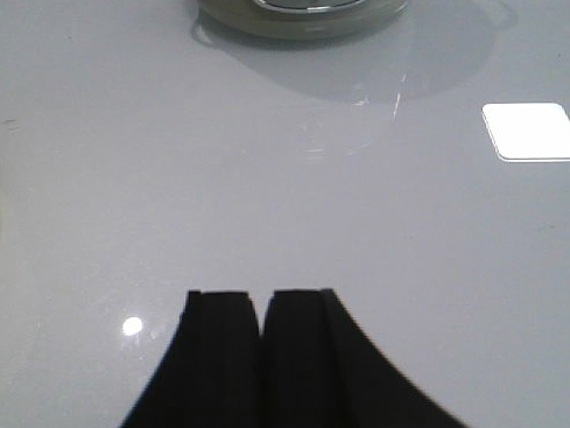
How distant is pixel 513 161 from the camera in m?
0.44

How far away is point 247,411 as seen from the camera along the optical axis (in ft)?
0.27

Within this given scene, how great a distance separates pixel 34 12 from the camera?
2.011ft

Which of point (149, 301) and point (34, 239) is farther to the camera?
point (34, 239)

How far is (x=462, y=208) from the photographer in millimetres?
409

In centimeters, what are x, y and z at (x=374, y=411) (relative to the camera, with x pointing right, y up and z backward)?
(1.2, -2.6, -8.0)

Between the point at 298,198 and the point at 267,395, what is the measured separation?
328mm

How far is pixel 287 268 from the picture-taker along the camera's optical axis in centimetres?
37.3

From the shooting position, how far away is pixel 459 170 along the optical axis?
436 millimetres

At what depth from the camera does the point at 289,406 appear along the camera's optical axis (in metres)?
0.09

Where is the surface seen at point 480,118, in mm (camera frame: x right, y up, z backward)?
(161, 79, -480)

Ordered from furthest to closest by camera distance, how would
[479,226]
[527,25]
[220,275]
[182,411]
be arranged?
1. [527,25]
2. [479,226]
3. [220,275]
4. [182,411]

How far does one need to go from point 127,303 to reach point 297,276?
0.355 ft

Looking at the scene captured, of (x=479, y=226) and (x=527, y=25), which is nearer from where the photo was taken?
(x=479, y=226)

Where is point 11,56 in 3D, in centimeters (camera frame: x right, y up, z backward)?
(-27.2, 15.6, -55.3)

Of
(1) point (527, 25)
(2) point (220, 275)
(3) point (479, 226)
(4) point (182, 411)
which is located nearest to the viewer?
(4) point (182, 411)

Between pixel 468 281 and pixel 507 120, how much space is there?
175 mm

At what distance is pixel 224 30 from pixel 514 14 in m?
0.30

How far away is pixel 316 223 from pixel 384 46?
24.5 cm

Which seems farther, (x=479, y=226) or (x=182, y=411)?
(x=479, y=226)

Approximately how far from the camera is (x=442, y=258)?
37.9cm

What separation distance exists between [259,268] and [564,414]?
18.5 centimetres

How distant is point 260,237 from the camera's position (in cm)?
39.1
